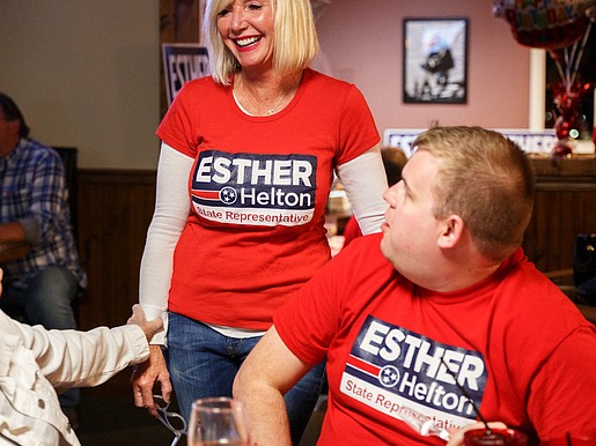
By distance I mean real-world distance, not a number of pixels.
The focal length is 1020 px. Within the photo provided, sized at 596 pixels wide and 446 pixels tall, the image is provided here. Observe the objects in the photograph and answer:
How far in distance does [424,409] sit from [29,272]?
9.95 ft

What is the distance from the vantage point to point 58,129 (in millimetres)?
5018

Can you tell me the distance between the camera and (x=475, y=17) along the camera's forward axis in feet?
35.1

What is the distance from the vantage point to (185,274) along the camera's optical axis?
95.7 inches

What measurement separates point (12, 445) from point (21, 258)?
2815 mm

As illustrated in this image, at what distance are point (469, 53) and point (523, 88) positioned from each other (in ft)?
2.17

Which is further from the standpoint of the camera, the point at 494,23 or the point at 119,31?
the point at 494,23

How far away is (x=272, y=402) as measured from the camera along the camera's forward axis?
6.36ft

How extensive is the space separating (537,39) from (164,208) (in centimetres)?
299

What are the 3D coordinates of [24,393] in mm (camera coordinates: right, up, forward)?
(-500, -313, 1843)

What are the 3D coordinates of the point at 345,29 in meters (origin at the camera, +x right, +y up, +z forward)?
(0.50, 2.04, 10.75)

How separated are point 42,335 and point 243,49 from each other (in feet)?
2.69

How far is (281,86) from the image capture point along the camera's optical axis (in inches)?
95.1

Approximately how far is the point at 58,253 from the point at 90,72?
990mm

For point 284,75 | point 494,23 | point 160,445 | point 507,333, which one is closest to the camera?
point 507,333

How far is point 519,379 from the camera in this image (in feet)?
5.62

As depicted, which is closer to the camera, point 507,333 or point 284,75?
point 507,333

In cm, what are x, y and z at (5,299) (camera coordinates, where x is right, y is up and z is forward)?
(-130, -34, 447)

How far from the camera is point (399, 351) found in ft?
5.96

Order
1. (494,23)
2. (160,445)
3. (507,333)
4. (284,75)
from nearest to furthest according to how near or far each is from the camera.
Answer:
(507,333) → (284,75) → (160,445) → (494,23)

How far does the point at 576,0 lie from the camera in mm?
4642

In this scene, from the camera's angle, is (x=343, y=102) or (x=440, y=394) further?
(x=343, y=102)

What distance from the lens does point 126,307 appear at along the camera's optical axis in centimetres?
505
